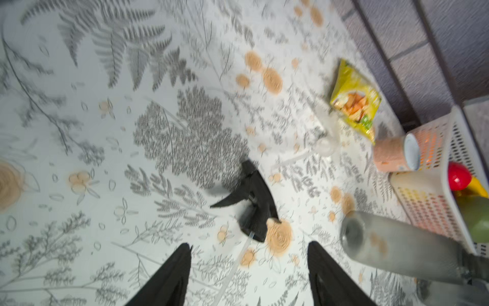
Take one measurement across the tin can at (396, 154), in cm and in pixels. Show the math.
Physical span ≈ 6.8 cm
Opposite edges: (395, 137), (397, 171)
Apparent span = √((397 - 395)² + (171 - 137)²) = 34 px
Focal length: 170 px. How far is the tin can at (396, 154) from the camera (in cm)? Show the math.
Distance = focal length · physical span / apparent span = 170 · 6.8 / 34 = 34.0 cm
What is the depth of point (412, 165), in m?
0.352
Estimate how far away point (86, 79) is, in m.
0.159
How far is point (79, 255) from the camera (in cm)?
14.3
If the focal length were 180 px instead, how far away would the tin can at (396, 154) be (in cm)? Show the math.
Distance = focal length · physical span / apparent span = 180 · 6.8 / 34 = 36.0 cm
